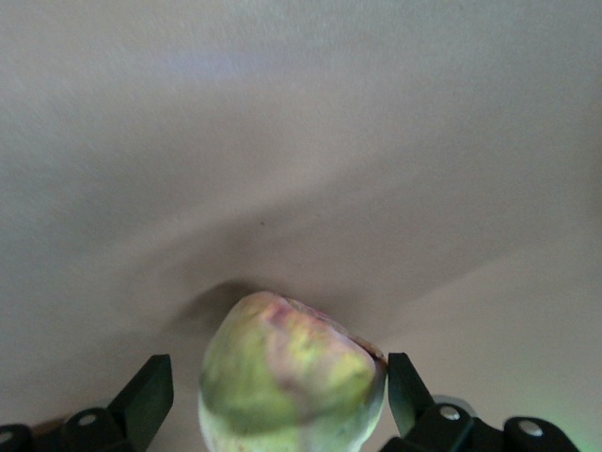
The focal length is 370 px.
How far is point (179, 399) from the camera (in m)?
0.188
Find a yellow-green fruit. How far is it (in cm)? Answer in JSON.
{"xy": [292, 383], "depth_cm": 12.9}
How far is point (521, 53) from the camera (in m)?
0.156
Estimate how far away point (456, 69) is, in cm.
15.3
